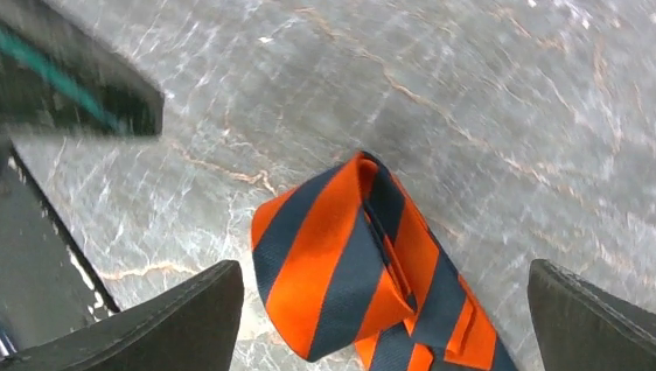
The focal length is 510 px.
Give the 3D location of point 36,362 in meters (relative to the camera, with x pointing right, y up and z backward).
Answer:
(-0.043, -0.026, -0.078)

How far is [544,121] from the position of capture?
25.5 cm

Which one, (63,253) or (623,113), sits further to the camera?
(63,253)

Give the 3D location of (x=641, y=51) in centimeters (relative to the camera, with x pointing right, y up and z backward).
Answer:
(16.4, 7.0, -24.9)

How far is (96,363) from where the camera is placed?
7.9 centimetres

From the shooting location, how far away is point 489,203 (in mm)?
255

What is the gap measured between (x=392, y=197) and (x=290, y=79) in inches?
3.71

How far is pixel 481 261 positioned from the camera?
9.86 inches

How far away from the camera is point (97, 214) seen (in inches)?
12.23

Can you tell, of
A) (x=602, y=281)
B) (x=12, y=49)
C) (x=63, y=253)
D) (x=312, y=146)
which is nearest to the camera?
(x=12, y=49)

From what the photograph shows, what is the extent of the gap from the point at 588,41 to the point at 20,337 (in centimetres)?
35.7

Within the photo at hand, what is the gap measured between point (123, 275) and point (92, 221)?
38mm

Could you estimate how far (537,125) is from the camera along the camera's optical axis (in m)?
0.256

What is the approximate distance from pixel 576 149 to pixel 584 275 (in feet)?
0.213

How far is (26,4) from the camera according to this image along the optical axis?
99 millimetres

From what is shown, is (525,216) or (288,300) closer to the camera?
(288,300)

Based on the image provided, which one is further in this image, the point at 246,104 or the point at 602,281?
the point at 246,104

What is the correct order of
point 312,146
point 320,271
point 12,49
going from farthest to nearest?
point 312,146, point 320,271, point 12,49

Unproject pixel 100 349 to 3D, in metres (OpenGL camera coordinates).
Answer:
(-0.037, -0.027, -0.085)

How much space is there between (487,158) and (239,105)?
0.469 ft

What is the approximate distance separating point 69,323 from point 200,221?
9.6 cm

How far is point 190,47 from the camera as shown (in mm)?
315

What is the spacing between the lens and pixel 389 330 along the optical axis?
0.245 m
